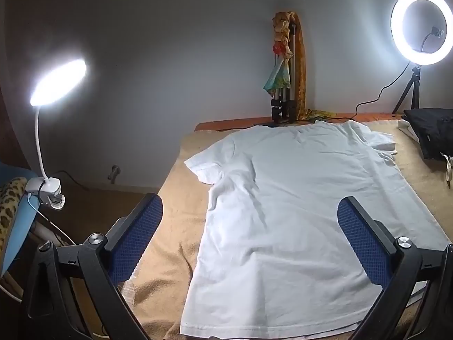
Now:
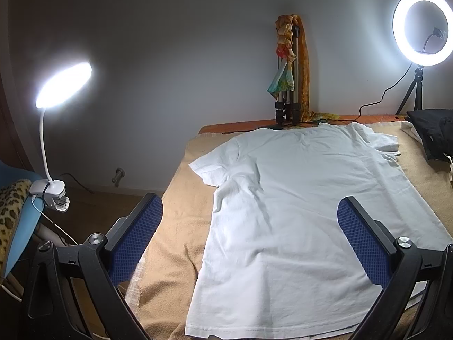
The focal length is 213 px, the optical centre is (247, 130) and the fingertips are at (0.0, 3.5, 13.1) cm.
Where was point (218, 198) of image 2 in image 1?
[213, 196]
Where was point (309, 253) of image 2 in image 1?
[305, 252]
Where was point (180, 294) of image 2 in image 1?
[175, 292]
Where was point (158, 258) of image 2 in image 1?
[152, 255]
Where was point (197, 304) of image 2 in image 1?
[192, 303]
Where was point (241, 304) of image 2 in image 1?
[236, 303]
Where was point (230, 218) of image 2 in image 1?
[225, 216]
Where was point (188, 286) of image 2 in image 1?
[182, 284]
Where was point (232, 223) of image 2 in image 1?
[227, 221]
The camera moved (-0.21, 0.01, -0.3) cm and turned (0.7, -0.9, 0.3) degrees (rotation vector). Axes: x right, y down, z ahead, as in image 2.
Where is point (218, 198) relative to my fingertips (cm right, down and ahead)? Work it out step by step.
In image 1: (213, 196)
Lens distortion: small
Without the rotation = (213, 196) rotated by (-0.7, 0.9, -0.3) degrees = (217, 199)
Shift in x = 217 − 218 = -1 px, too small to triangulate
Depth by eye ≈ 36.3 cm
Right of the camera ≈ -5.1 cm
Down from the camera ≈ 12.1 cm
From the fingertips = (right, down, depth) − fingertips = (-5.1, 12.1, 36.3) − (0.0, 3.5, 13.1) = (-5.1, 8.6, 23.2) cm
Between the fingers? no
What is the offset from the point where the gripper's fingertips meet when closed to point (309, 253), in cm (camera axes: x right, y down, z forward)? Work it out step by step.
In image 1: (305, 252)
Lens distortion: too large to triangulate
Depth by eye ≈ 25.8 cm
Right of the camera ≈ 8.9 cm
Down from the camera ≈ 17.6 cm
From the fingertips = (right, down, depth) − fingertips = (8.9, 17.6, 25.8) − (0.0, 3.5, 13.1) = (8.9, 14.1, 12.7) cm
Between the fingers? no
